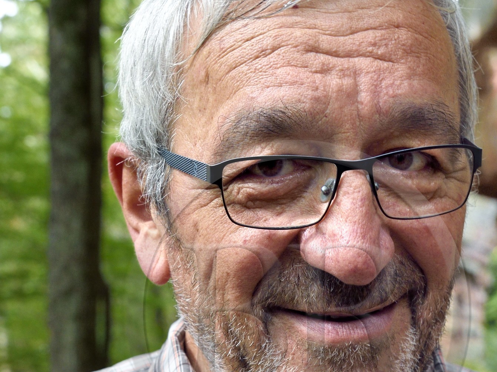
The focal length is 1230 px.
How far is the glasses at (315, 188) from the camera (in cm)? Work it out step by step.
Edge pixels: (167, 164), (482, 154)
Physical span ≈ 16.0 cm
Apparent span = √((482 − 167)² + (164 − 154)²) = 315 px
Distance from the camera = focal length × physical span ÷ apparent span = 1230 × 16.0 ÷ 315 = 62.5 cm
